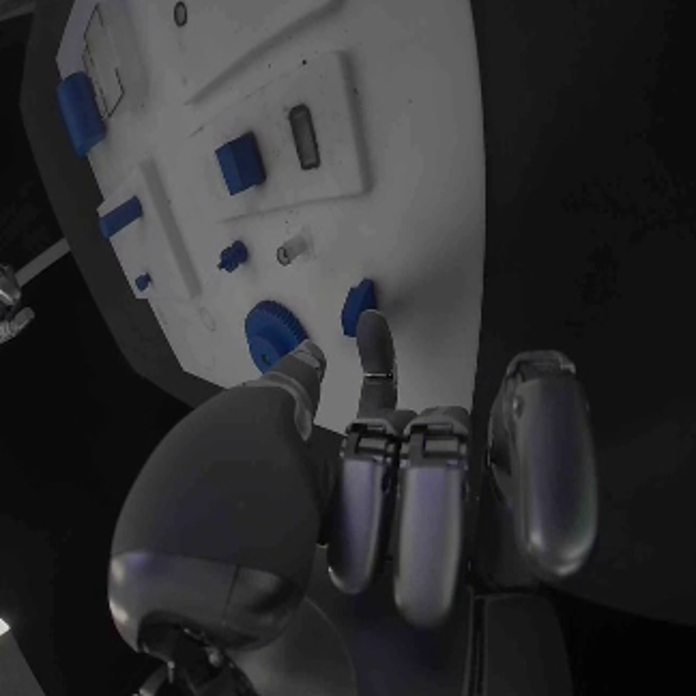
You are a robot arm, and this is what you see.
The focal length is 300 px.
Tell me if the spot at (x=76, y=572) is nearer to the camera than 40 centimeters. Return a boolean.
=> false
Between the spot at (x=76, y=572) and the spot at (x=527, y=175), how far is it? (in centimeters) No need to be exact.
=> approx 200 centimeters
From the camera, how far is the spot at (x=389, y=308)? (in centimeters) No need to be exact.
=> 16 centimeters.
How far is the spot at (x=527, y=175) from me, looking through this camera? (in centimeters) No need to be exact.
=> Approximately 10 centimeters.
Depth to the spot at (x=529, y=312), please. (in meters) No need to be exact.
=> About 0.12 meters.
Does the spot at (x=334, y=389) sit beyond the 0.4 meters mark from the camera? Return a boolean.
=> false
